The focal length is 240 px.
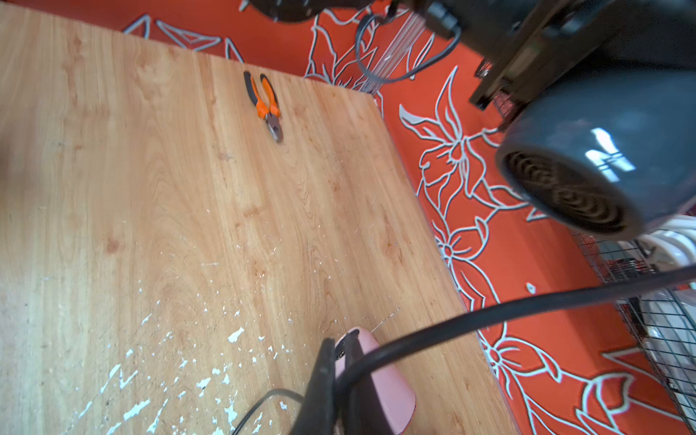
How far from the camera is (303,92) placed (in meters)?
0.581

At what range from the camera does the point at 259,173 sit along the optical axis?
1.406 ft

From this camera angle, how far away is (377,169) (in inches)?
24.10

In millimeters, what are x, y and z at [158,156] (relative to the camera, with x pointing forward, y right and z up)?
(359, -268, 77)

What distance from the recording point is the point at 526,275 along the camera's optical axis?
0.479 meters

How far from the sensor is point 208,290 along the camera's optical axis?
1.067 feet

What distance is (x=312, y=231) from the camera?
435 millimetres

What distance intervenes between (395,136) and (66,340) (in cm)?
71.3

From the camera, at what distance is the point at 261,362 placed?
31.9cm

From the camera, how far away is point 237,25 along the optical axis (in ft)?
1.666

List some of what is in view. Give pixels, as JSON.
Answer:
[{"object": "limp cord", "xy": [489, 317]}]

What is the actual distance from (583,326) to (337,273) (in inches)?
17.42

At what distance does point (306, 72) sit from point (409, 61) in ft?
0.894

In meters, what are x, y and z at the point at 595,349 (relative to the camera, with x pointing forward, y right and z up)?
(0.421, 0.442, -0.223)

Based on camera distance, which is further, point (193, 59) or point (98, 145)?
point (193, 59)

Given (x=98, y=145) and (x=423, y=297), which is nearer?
(x=98, y=145)

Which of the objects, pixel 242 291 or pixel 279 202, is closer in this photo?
pixel 242 291

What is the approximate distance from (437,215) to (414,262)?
0.513ft
